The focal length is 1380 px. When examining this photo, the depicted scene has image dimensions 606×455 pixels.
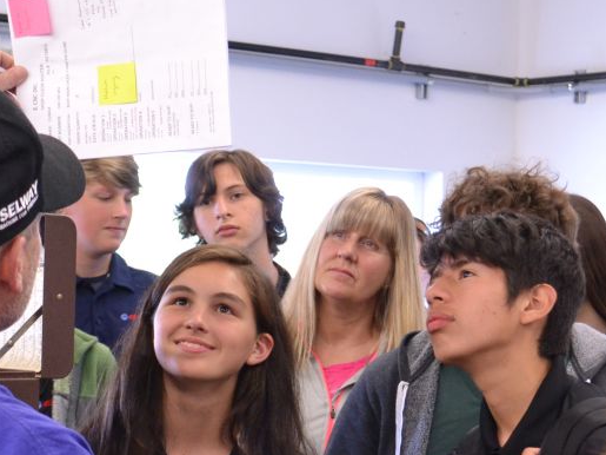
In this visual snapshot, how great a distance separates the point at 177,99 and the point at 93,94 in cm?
13

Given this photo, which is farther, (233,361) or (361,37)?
(361,37)

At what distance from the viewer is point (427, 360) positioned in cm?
213

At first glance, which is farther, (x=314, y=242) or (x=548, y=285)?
(x=314, y=242)

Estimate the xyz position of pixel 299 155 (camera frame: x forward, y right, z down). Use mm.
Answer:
(7450, -20, -385)

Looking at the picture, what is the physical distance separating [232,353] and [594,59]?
636cm

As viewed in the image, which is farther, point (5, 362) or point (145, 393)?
point (145, 393)

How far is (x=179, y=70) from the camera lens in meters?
2.16

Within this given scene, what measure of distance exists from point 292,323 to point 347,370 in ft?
0.50

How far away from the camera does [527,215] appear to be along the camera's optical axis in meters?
2.08

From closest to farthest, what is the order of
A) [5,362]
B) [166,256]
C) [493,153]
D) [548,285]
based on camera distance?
1. [5,362]
2. [548,285]
3. [166,256]
4. [493,153]

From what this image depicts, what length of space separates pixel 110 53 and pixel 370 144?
5.68 metres

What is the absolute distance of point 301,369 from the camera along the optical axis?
2.70 m

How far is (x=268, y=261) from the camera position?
3.21 metres

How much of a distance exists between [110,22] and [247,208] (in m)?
1.03

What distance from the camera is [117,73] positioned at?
214 cm

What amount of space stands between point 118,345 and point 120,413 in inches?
21.8

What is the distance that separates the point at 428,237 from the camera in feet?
6.97

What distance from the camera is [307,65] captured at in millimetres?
7486

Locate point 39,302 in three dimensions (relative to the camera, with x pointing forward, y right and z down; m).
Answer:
(1.68, -0.32, 0.09)

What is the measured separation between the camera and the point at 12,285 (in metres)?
1.25

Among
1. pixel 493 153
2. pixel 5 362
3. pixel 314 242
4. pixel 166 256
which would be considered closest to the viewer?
pixel 5 362

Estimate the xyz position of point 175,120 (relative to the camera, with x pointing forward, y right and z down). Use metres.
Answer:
(2.13, -0.20, -0.16)
